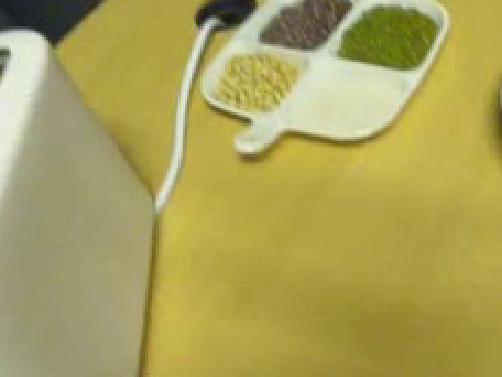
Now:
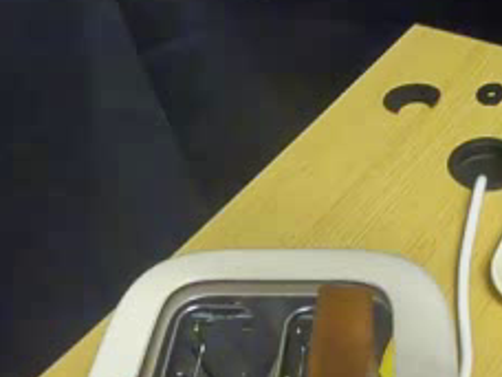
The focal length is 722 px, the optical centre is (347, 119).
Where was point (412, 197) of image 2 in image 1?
[161, 44]
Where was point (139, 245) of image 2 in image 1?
hidden
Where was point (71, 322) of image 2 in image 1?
out of view
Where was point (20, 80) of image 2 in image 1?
out of view
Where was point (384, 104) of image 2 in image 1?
out of view
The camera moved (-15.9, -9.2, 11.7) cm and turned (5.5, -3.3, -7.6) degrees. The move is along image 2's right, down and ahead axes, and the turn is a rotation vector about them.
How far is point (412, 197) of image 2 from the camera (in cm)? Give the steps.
Match in image 1: (161, 44)
Lens distortion: too large to triangulate
Depth by eye ~ 48.3 cm
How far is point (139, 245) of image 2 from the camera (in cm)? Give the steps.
Match in image 1: hidden, so can't triangulate
Depth by eye ~ 94.3 cm
